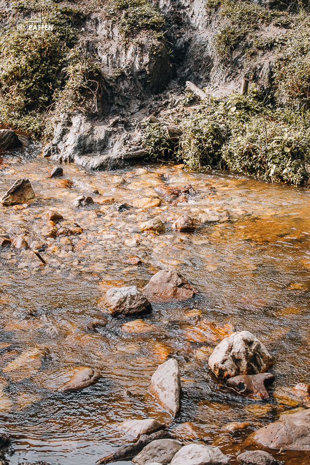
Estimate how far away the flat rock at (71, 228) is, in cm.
544.1
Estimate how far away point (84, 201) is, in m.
6.50
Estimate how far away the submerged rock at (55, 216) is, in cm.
575.4
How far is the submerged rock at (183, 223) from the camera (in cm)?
562.5
